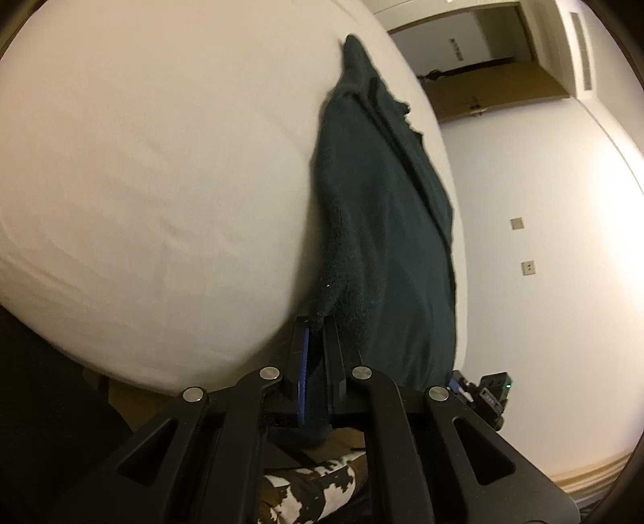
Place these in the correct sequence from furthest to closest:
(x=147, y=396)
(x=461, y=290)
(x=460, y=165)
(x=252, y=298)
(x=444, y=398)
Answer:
(x=460, y=165), (x=461, y=290), (x=252, y=298), (x=147, y=396), (x=444, y=398)

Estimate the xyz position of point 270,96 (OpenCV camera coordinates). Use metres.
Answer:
(-0.034, -0.120, 0.150)

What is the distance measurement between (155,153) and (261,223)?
0.232 ft

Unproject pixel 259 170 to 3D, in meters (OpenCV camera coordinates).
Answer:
(-0.034, -0.054, 0.139)

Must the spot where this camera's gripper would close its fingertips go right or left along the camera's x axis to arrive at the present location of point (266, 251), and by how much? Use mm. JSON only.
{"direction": "left", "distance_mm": 28}

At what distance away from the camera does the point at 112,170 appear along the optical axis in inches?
2.84

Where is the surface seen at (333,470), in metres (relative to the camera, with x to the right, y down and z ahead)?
(0.027, 0.336, 0.291)

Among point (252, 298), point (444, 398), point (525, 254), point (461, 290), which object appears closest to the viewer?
point (444, 398)

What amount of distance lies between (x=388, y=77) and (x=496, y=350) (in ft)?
5.239

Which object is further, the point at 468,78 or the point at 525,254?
the point at 468,78

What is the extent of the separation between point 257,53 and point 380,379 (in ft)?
0.735

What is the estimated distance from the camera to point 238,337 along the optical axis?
0.117m

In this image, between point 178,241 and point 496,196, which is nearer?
point 178,241

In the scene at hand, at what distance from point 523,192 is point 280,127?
2111 millimetres

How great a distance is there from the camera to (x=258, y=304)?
0.423 ft

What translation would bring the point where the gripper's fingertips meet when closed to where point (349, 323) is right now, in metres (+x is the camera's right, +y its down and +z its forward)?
(0.020, 0.003, 0.015)

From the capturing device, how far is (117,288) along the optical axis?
7.4 centimetres

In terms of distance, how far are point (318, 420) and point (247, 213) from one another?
0.127m

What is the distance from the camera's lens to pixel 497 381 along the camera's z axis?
344 mm

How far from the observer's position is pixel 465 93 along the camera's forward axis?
1.994 meters

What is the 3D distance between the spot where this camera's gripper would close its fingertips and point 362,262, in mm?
62

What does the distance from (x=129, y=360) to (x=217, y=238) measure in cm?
7.1

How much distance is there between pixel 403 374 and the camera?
23.6 centimetres

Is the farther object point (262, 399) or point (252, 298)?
point (252, 298)

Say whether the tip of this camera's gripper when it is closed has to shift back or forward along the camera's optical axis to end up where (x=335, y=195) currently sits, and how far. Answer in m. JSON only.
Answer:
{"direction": "forward", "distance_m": 0.047}

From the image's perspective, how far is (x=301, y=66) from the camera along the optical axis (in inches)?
7.31

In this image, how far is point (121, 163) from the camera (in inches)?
2.97
